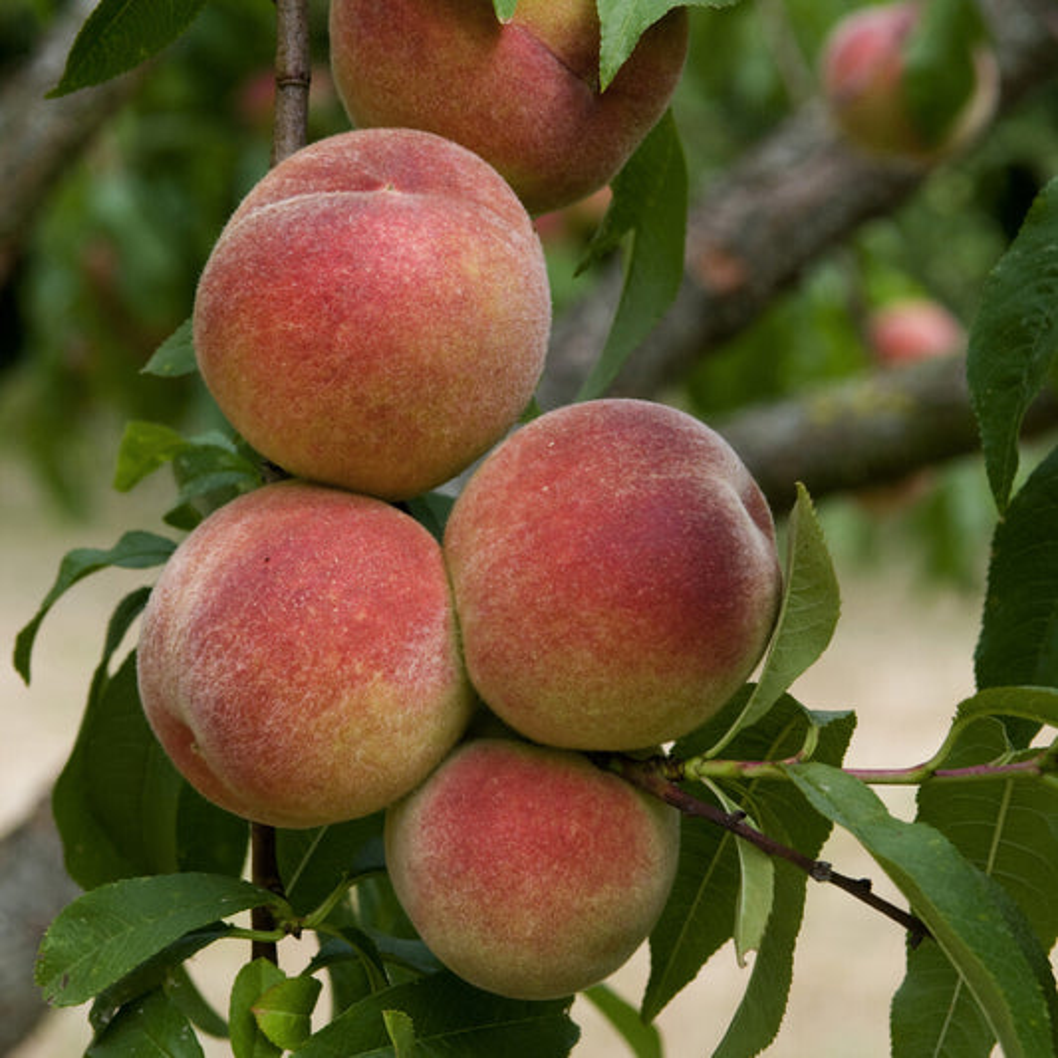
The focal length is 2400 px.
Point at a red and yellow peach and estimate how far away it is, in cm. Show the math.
Pixel: (304, 656)
Opposite edges: (300, 485), (304, 826)
Size in pixels = √((304 - 300)² + (826 - 485)²) = 341 px
Actual size ≈ 6.6 cm
Distance = focal length · actual size / size in pixels = 2400 · 6.6 / 341 = 46.5 cm
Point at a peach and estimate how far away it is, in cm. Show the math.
Pixel: (376, 312)
Opposite edges: (304, 475), (447, 141)
Size in pixels = √((447 - 304)² + (475 - 141)²) = 363 px
Actual size ≈ 7.2 cm
Distance = focal length · actual size / size in pixels = 2400 · 7.2 / 363 = 47.6 cm
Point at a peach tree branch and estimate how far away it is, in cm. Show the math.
Pixel: (737, 822)
Opposite edges: (594, 755), (927, 933)
Size in pixels = √((927 - 594)² + (933 - 755)²) = 378 px
Actual size ≈ 7.4 cm
Distance = focal length · actual size / size in pixels = 2400 · 7.4 / 378 = 47.0 cm
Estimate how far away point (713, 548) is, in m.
0.458
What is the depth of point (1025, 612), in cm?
53.4
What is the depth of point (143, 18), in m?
0.523
